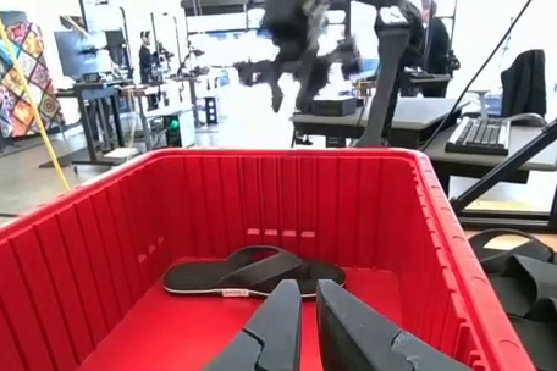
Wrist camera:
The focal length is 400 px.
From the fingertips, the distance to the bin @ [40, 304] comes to forty centimetres.
